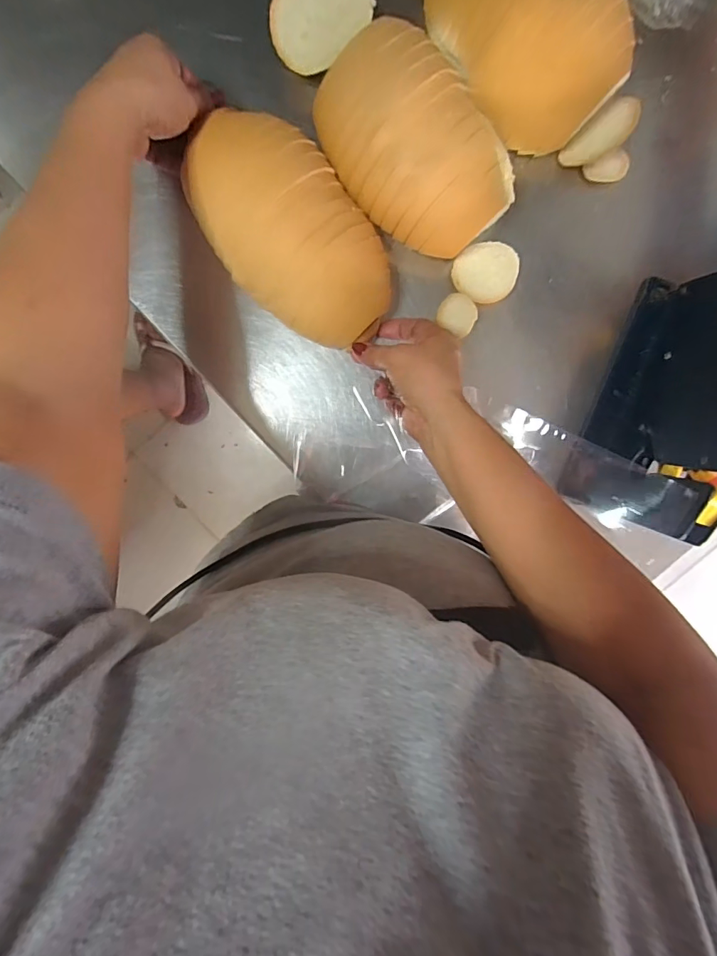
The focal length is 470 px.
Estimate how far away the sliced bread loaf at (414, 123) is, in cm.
37.6
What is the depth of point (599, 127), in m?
0.396
